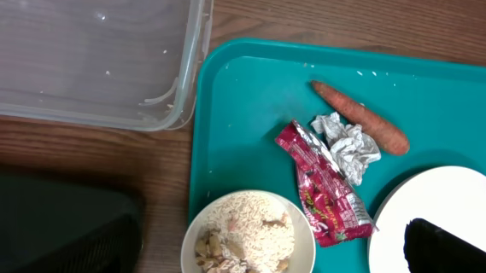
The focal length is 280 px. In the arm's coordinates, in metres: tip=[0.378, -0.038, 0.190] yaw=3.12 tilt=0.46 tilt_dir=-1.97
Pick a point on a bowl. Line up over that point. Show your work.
Bowl: at (299, 264)
Going straight down, the gripper lands at: (239, 158)
Gap right in the image: about 0.057 m
Gap up in the image: about -0.099 m
Image right, in the arm's axes = (cos(yaw), sin(yaw)) = (cos(3.12), sin(3.12)) = (-1.000, 0.022)
Image up, in the arm's axes = (-sin(yaw), cos(yaw)) = (-0.022, -1.000)
Move = gap right * image right + gap up * image up = 0.057 * (-1.000, 0.022) + (-0.099) * (-0.022, -1.000) = (-0.055, 0.100) m
Target = tip + move = (0.378, -0.038) + (-0.055, 0.100) = (0.323, 0.062) m
Length of the move = sqrt((-0.055)^2 + 0.100^2) = 0.114 m
Lined up already (within 0.02 m)? 0.114 >= 0.02, so no
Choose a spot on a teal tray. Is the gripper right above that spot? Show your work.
Teal tray: at (450, 101)
Going straight down, the gripper lands at: (239, 158)
Gap right in the image: about 0.251 m
Gap up in the image: about 0.066 m
Image right, in the arm's axes = (cos(yaw), sin(yaw)) = (cos(3.12), sin(3.12)) = (-1.000, 0.022)
Image up, in the arm's axes = (-sin(yaw), cos(yaw)) = (-0.022, -1.000)
Move = gap right * image right + gap up * image up = 0.251 * (-1.000, 0.022) + 0.066 * (-0.022, -1.000) = (-0.252, -0.060) m
Target = tip + move = (0.378, -0.038) + (-0.252, -0.060) = (0.126, -0.098) m
Length of the move = sqrt((-0.252)^2 + (-0.060)^2) = 0.259 m
Lined up (within 0.02 m)? 0.259 >= 0.02, so no
